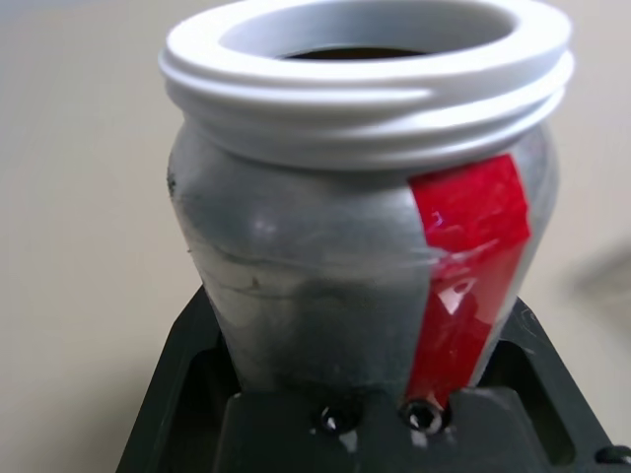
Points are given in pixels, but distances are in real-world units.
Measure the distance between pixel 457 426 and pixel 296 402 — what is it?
0.082ft

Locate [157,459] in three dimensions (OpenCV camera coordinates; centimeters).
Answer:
(-2.6, 3.7, 6.5)

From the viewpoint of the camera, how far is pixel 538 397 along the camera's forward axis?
0.072 metres

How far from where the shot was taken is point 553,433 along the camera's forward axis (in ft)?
0.223

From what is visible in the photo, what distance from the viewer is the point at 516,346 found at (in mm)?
78

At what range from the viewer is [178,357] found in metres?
0.080

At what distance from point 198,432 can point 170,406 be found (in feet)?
0.034

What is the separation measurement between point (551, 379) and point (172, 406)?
0.071 meters

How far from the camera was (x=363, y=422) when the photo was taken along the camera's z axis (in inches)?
2.32

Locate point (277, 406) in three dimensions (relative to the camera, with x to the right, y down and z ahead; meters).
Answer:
(-0.006, 0.027, 0.063)

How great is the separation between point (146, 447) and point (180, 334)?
2.4 cm

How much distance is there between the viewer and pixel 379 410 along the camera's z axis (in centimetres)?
6.0

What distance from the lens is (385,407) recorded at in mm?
61

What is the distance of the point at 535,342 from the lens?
0.258 feet

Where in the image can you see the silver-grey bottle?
(366,245)
